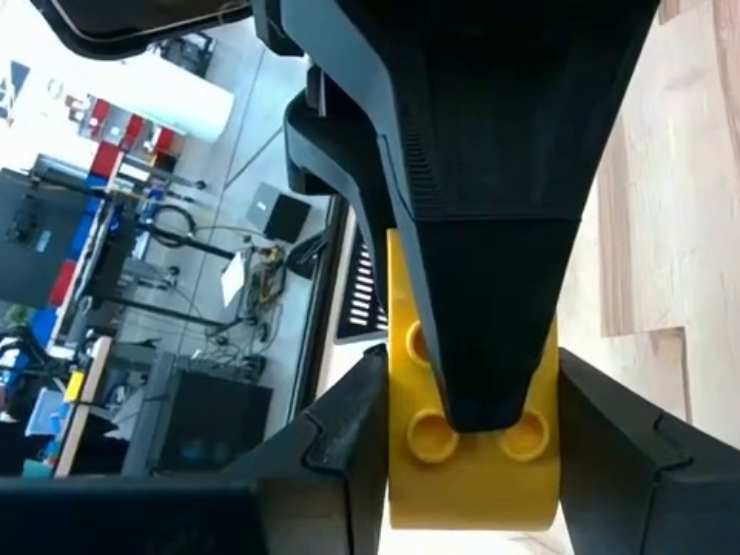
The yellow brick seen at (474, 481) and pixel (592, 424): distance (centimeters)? 2.3
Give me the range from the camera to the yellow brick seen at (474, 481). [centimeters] 8.4
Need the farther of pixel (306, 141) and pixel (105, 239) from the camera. pixel (105, 239)
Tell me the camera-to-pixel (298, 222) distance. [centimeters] 335.3
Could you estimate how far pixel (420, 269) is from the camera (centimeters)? 7.5
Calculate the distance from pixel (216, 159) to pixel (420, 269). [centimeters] 570.0
